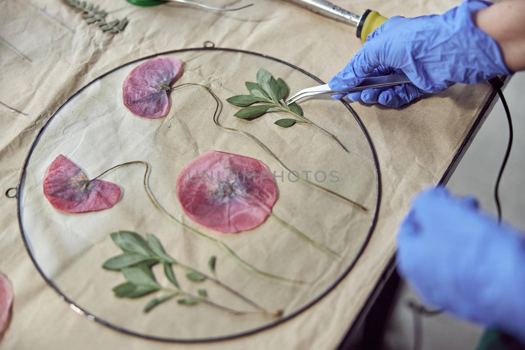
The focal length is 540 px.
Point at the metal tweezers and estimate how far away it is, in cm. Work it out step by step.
Position in the image: (358, 87)
Opposite edges: (286, 100), (408, 78)
Size in pixels = sqrt((408 - 286)^2 + (100 - 78)^2) = 124 px
Real size ≈ 10.7 cm
Depth = focal length * real size / size in pixels = 540 * 10.7 / 124 = 46.6 cm
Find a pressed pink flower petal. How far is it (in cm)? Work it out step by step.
Position in the image: (226, 191)
Opposite edges: (177, 184), (277, 199)
Size in pixels = sqrt((277 - 177)^2 + (199 - 184)^2) = 101 px
Real size ≈ 8.2 cm
Depth = focal length * real size / size in pixels = 540 * 8.2 / 101 = 43.8 cm
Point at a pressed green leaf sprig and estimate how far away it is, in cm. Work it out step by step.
Position in the image: (148, 283)
Opposite edges: (112, 257), (277, 316)
Size in pixels = sqrt((277 - 112)^2 + (316 - 257)^2) = 175 px
Real size ≈ 13.3 cm
Depth = focal length * real size / size in pixels = 540 * 13.3 / 175 = 41.0 cm
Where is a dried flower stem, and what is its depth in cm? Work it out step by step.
Position in the image: (194, 230)
Opposite edges: (112, 167), (301, 283)
Size in pixels = sqrt((301 - 112)^2 + (283 - 167)^2) = 222 px
Real size ≈ 17.2 cm
Depth = focal length * real size / size in pixels = 540 * 17.2 / 222 = 41.8 cm
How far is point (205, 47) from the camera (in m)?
0.535
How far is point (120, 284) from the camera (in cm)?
40.5
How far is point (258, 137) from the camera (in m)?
0.472
